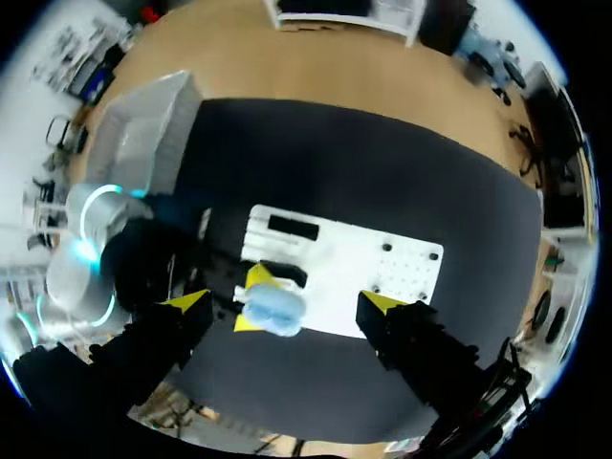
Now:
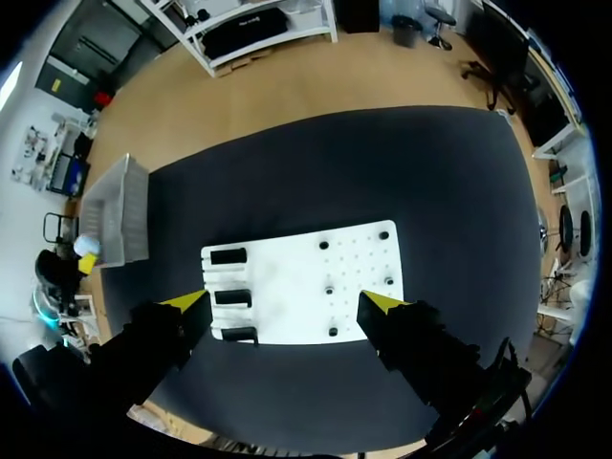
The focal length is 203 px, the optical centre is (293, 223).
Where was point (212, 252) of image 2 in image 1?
[273, 216]
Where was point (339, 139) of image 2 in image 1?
[425, 156]
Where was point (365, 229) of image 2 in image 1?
[422, 245]
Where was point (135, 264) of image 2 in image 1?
[152, 194]
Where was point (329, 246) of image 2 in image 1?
[390, 249]
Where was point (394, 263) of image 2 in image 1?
[431, 282]
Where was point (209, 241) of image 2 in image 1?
[264, 201]
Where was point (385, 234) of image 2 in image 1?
[435, 256]
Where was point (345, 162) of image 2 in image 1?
[424, 179]
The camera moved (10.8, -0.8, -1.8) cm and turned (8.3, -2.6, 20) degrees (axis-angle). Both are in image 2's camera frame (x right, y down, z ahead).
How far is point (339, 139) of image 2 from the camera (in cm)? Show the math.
Same point in image 1: (425, 156)
Lens distortion: too large to triangulate
Depth by eye ≈ 28.8 cm
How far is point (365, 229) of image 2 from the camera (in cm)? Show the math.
Same point in image 1: (422, 245)
Lens distortion: too large to triangulate
Depth by eye ≈ 25.7 cm
